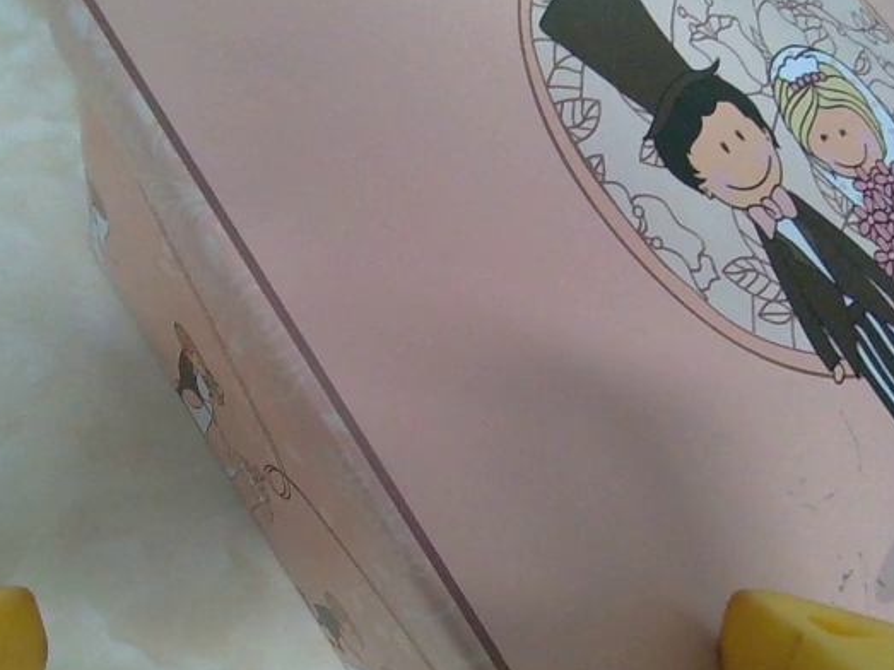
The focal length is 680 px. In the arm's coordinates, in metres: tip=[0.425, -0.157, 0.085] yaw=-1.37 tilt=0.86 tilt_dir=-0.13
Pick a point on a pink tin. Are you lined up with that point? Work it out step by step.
Pink tin: at (520, 342)
Going straight down, the gripper lands at: (267, 625)
Offset right in the picture ≈ 0.017 m
Offset up in the picture ≈ 0.039 m
Picture right, in the arm's axes = (cos(yaw), sin(yaw)) = (cos(-1.37), sin(-1.37)) = (0.199, -0.980)
Picture up, in the arm's axes = (-sin(yaw), cos(yaw)) = (0.980, 0.199)
Move = offset right × picture right + offset up × picture up = 0.017 × (0.199, -0.980) + 0.039 × (0.980, 0.199) = (0.042, -0.009) m
New position = tip + move = (0.425, -0.157) + (0.042, -0.009) = (0.467, -0.166) m
Distance to move = √(0.042² + (-0.009)²) = 0.043 m
Lined up (within 0.02 m)? 0.043 ≥ 0.02, so no
